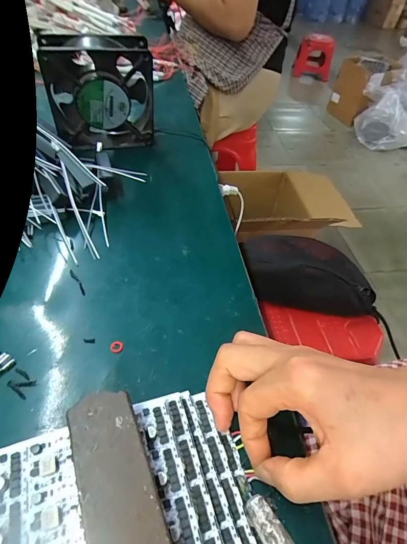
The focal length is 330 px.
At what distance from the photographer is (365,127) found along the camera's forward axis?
213.9cm

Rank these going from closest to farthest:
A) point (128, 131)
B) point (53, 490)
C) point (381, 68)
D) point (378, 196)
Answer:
point (53, 490) → point (128, 131) → point (378, 196) → point (381, 68)

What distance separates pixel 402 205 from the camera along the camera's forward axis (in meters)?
1.758

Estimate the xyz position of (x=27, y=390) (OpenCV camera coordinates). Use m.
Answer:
(-0.125, 0.084, 0.235)

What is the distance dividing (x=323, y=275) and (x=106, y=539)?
490mm

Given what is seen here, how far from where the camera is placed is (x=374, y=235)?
1562 millimetres

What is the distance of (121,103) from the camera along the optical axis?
390mm

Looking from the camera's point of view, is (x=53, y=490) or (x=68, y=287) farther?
(x=68, y=287)

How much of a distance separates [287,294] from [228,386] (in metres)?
0.377

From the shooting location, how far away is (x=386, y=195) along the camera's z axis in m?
1.822

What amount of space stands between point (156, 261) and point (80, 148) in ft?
0.674

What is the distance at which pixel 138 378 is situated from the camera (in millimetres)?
249

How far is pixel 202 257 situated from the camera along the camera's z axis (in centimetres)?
32.9

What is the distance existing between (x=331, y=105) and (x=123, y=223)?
2594 mm

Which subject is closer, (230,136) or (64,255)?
(64,255)

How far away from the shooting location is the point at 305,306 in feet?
1.899

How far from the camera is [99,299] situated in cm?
28.8

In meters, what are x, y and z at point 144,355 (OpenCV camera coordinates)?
(-0.046, 0.065, 0.259)

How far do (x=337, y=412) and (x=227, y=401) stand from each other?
2.85 inches

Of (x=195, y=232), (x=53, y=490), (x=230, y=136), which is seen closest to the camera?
(x=53, y=490)

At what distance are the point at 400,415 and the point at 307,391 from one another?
0.046 metres

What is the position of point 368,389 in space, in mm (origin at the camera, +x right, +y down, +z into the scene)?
(88, 62, 175)

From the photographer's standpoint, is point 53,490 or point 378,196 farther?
point 378,196
